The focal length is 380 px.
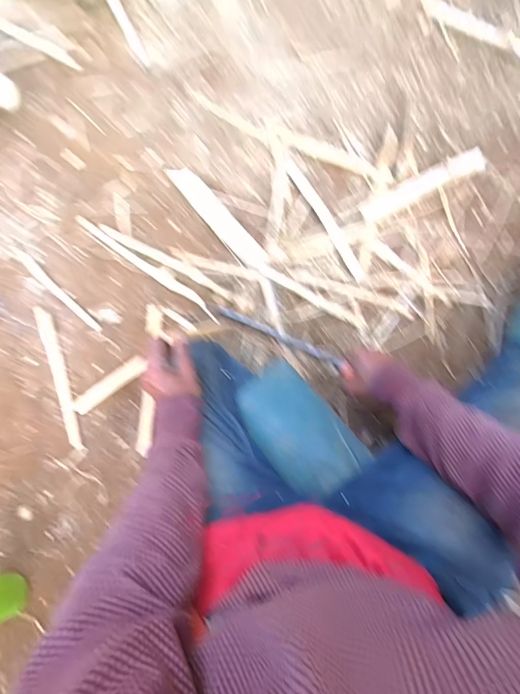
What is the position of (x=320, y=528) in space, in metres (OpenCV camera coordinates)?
(0.063, 0.190, 0.400)

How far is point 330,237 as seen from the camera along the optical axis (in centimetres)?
69.0

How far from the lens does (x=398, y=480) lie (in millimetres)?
474

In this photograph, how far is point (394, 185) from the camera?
2.320ft

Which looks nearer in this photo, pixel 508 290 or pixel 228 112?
pixel 508 290

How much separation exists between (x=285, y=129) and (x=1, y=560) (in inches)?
36.23

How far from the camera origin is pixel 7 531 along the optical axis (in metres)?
0.635

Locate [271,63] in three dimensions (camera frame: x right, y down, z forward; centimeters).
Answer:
(2.3, -57.9, 77.9)

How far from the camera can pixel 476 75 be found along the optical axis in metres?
0.771

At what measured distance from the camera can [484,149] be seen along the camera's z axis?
0.729 meters

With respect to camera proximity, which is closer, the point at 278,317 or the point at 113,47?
the point at 278,317

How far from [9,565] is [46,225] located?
23.56 inches

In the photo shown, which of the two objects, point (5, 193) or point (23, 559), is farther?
point (5, 193)

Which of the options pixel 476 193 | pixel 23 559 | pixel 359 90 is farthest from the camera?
pixel 359 90

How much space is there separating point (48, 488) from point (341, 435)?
1.628 feet

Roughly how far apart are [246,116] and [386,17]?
0.373m

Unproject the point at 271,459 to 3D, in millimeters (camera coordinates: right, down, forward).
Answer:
(16, 165, 561)

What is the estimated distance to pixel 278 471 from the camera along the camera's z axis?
0.554 meters

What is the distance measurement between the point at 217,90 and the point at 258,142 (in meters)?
0.157

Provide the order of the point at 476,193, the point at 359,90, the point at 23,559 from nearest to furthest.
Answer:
the point at 23,559
the point at 476,193
the point at 359,90

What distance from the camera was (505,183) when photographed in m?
0.707

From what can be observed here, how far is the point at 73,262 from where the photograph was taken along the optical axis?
2.347 ft

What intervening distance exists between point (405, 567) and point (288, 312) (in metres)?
0.423
